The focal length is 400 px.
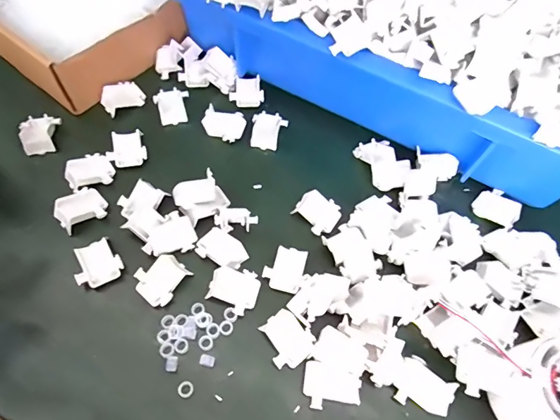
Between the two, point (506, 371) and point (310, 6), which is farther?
point (310, 6)

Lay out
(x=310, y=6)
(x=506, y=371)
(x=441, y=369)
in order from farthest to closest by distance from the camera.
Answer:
(x=310, y=6) > (x=441, y=369) > (x=506, y=371)

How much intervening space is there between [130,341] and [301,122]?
0.216m

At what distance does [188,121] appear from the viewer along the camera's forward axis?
34.6cm

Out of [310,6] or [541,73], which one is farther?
[310,6]

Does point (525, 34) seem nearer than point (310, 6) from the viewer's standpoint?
Yes

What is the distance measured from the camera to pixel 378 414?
244 millimetres

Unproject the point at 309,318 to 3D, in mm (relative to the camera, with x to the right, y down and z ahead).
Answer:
(19, 69, 254)

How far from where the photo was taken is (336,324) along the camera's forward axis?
0.263 meters

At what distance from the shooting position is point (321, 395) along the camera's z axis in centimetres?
24.3

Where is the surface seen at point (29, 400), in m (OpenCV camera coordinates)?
(-0.148, 0.113, 0.237)

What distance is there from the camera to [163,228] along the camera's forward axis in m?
0.282

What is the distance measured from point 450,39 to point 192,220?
0.213 m

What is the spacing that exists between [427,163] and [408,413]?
0.179m

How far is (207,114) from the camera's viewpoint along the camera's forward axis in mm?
330

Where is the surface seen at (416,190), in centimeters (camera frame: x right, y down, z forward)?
(10.7, -1.5, 31.4)

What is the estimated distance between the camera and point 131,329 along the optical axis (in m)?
0.257

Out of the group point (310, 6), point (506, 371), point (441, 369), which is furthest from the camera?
point (310, 6)

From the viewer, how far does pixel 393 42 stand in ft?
0.892

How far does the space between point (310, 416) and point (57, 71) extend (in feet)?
0.989

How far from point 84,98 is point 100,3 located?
0.444ft

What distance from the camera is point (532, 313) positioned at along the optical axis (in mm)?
274
